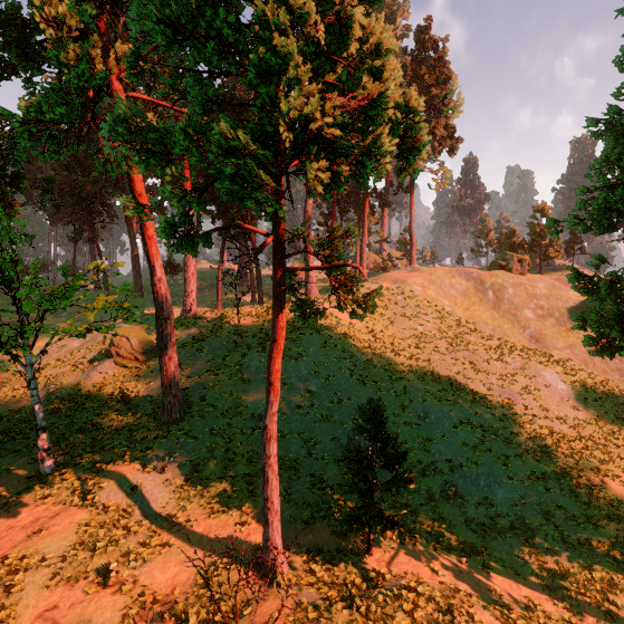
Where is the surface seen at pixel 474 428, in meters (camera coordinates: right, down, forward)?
(10.31, 7.29, 22.27)

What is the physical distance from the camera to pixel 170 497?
1611 centimetres

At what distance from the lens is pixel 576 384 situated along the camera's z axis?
2886 cm

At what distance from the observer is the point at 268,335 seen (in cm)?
2717

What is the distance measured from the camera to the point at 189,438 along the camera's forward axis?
62.1ft

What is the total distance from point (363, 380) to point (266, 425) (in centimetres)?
1378

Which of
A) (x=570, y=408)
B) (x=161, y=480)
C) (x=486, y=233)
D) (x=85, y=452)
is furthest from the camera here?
(x=486, y=233)

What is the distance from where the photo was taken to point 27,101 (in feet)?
37.4

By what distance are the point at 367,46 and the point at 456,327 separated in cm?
3104

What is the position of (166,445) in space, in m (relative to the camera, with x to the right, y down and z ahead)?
(-7.16, 6.63, 18.32)

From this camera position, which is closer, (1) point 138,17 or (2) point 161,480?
(1) point 138,17

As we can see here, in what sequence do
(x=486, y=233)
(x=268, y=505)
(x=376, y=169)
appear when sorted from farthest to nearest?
(x=486, y=233)
(x=268, y=505)
(x=376, y=169)

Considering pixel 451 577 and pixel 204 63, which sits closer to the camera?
pixel 204 63

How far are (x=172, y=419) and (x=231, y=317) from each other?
13932 millimetres

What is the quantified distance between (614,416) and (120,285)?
7370 cm

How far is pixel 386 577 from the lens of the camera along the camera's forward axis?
12.9 m

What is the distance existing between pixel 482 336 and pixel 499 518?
61.5ft

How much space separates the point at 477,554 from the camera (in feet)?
52.9

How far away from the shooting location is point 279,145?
8590 mm

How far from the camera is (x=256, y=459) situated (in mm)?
18069

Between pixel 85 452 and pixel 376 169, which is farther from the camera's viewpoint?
pixel 85 452

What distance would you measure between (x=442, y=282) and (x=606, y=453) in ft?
74.6

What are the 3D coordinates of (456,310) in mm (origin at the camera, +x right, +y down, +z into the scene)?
(15634, -155, 37941)
